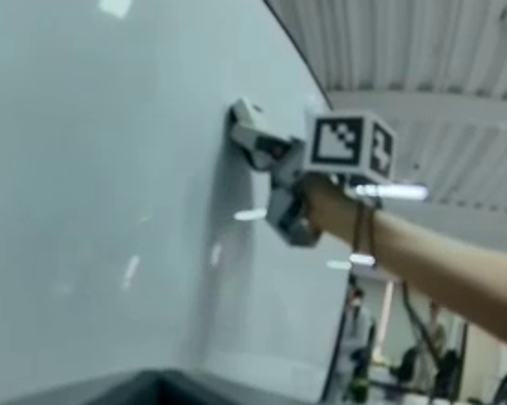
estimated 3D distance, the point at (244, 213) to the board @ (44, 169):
12.0 inches.
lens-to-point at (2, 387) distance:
5.2 inches.
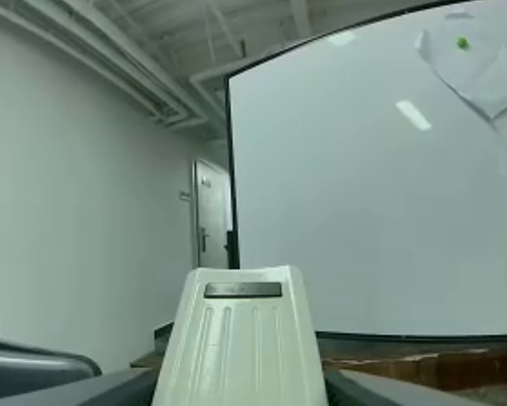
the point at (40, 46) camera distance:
64.2 inches.
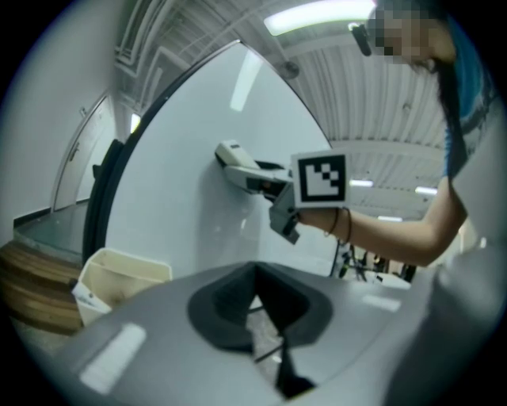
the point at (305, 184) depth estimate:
5.6 inches.
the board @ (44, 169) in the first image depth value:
7.5 inches.
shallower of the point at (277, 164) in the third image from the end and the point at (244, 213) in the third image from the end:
The point at (277, 164) in the third image from the end.
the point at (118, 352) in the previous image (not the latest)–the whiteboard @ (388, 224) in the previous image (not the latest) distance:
89.3 inches.
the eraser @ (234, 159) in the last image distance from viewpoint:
8.0 inches.
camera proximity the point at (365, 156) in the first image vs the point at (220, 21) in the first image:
The point at (365, 156) in the first image.
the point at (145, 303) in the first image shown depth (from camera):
10.7 inches.
